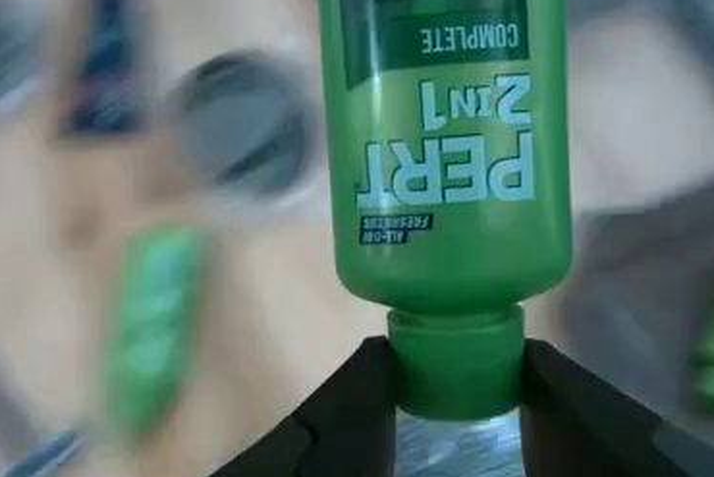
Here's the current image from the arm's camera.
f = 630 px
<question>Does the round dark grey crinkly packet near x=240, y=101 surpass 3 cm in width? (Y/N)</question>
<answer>Y.</answer>
